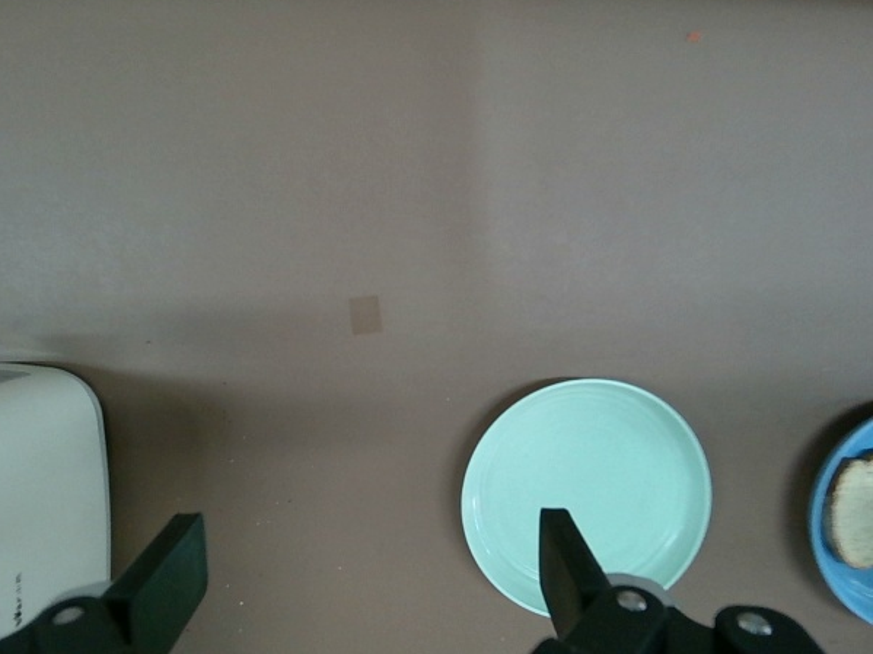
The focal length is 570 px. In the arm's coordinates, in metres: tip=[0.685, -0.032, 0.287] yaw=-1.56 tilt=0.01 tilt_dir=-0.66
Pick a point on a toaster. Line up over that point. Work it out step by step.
Toaster: at (12, 494)
Spot straight below the gripper: (396, 358)
Offset right in the image ≈ -0.229 m
Offset up in the image ≈ -0.058 m
Image right, in the arm's axes = (cos(yaw), sin(yaw)) = (cos(-1.56), sin(-1.56)) = (0.011, -1.000)
Image up, in the arm's axes = (-sin(yaw), cos(yaw)) = (1.000, 0.011)
Move = offset right * image right + offset up * image up = -0.229 * (0.011, -1.000) + (-0.058) * (1.000, 0.011) = (-0.061, 0.228) m
New position = tip + move = (0.685, -0.032) + (-0.061, 0.228) = (0.624, 0.196) m
Distance to move = sqrt((-0.061)^2 + 0.228^2) = 0.236 m
Lined up before moving (within 0.02 m)? 0.236 >= 0.02, so no
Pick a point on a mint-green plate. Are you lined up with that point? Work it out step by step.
Mint-green plate: at (586, 494)
Spot straight below the gripper: (396, 358)
Offset right in the image ≈ 0.154 m
Offset up in the image ≈ -0.115 m
Image right, in the arm's axes = (cos(yaw), sin(yaw)) = (cos(-1.56), sin(-1.56)) = (0.011, -1.000)
Image up, in the arm's axes = (-sin(yaw), cos(yaw)) = (1.000, 0.011)
Move = offset right * image right + offset up * image up = 0.154 * (0.011, -1.000) + (-0.115) * (1.000, 0.011) = (-0.113, -0.155) m
New position = tip + move = (0.685, -0.032) + (-0.113, -0.155) = (0.572, -0.187) m
Distance to move = sqrt((-0.113)^2 + (-0.155)^2) = 0.192 m
Lined up (within 0.02 m)? 0.192 >= 0.02, so no
